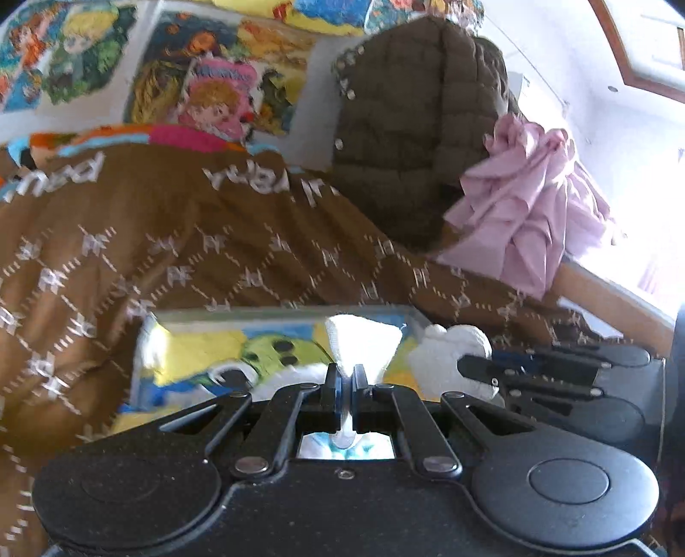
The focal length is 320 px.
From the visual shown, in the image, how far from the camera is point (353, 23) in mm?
782

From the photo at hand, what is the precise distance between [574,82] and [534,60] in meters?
0.713

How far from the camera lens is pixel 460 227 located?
22.20 inches

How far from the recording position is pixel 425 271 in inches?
18.48

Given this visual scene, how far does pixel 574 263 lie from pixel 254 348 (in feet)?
1.764

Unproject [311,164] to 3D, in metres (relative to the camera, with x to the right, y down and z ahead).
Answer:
(-0.118, -0.436, 1.001)

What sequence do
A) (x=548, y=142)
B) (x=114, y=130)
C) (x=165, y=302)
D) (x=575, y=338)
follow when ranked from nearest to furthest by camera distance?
(x=165, y=302) → (x=575, y=338) → (x=114, y=130) → (x=548, y=142)

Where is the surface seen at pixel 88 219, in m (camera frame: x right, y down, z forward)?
(-0.338, -0.100, 0.308)

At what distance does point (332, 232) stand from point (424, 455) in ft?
1.520

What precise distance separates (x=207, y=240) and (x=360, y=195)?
15.86 inches

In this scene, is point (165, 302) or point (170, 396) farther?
point (165, 302)

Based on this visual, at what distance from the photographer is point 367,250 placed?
487 millimetres

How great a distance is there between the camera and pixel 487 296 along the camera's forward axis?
1.449ft

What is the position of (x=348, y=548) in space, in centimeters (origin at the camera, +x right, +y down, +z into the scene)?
(0.0, 4.0, 3.9)

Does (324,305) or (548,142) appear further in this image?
(548,142)

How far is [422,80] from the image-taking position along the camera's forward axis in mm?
606

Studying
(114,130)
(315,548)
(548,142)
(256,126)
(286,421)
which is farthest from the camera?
(256,126)

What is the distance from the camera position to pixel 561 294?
47.1cm

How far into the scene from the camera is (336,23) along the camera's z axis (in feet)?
2.496

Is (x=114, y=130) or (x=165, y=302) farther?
(x=114, y=130)

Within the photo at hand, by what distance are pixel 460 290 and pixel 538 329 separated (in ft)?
0.439

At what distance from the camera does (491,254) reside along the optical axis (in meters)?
0.474

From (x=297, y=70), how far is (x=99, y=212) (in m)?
0.792
